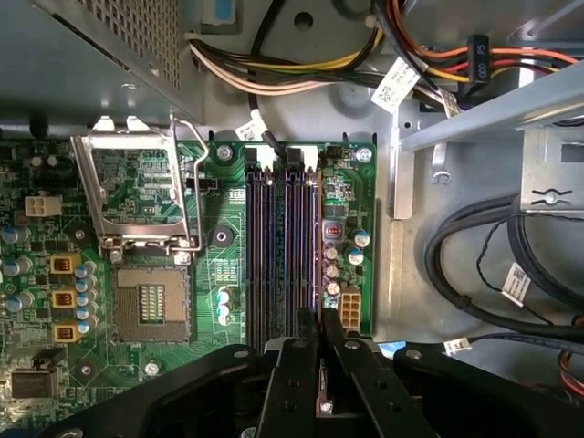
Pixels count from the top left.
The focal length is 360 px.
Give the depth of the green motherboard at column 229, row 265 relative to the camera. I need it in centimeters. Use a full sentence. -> Seen from the camera, the green motherboard at column 229, row 265 lies at a depth of 19.2 centimeters.
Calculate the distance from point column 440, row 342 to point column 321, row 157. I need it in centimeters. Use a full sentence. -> Going straight from point column 440, row 342 to point column 321, row 157 covers 13.0 centimeters.
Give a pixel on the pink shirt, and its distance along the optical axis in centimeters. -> I can't see the pink shirt here.
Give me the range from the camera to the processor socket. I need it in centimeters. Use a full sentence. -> The estimated depth of the processor socket from the camera is 19.2 centimeters.
